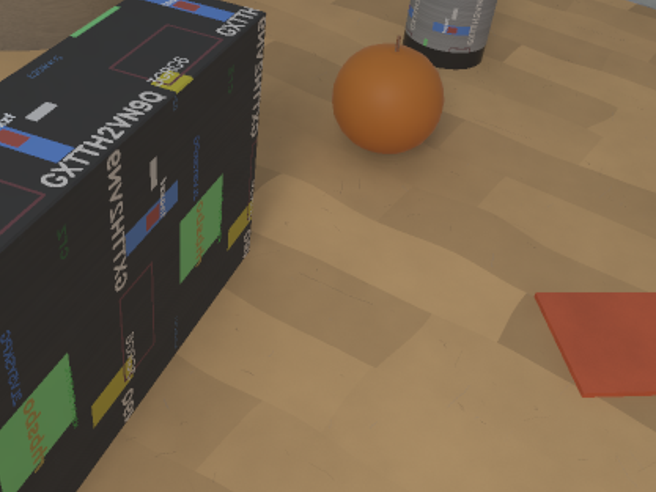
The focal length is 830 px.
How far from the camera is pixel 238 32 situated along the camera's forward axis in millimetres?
372

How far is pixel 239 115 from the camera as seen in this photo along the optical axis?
39.9cm

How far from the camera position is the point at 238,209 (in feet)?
1.439

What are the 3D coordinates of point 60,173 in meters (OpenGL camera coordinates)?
(-0.087, 0.024, -0.273)

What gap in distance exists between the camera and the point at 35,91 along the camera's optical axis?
31.2 centimetres

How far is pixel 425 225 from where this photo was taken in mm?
522

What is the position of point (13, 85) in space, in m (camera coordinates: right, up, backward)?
(-0.117, 0.060, -0.313)

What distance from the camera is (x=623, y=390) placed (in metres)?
0.424

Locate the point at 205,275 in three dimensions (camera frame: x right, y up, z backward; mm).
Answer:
(-62, -15, -419)

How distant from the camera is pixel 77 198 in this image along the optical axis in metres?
0.274

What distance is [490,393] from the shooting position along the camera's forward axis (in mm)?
415

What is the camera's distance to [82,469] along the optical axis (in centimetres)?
34.2
